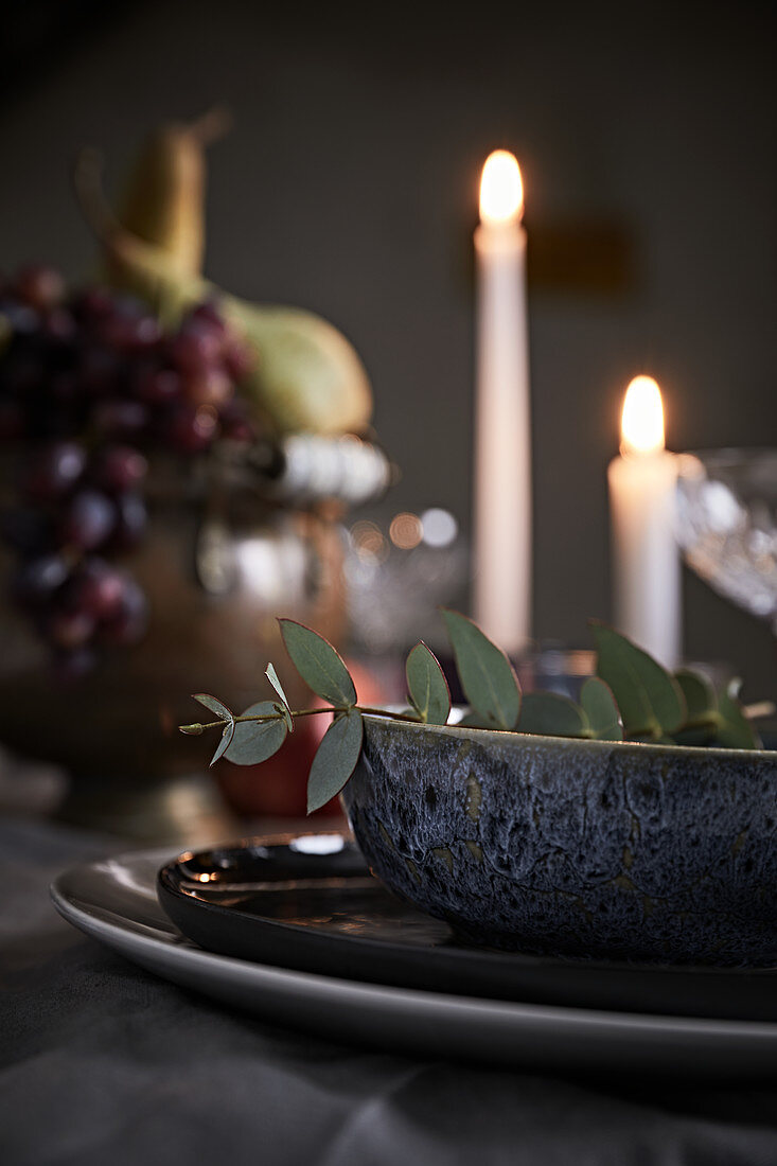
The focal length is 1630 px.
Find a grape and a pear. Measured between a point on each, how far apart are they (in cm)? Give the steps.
Grape: pixel (127, 617), depth ≈ 52.1 cm
Pear: pixel (270, 333), depth ≈ 62.6 cm
Offset in the image plane ≈ 11.4 cm
Depth offset = 62.6 - 52.1 = 10.5 cm
Total distance = √(offset in the image plane² + depth offset²) = √(11.4² + 10.5²) = 15.5 cm
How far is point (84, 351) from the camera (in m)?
0.546
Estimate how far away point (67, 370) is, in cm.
55.6
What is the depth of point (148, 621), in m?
0.532
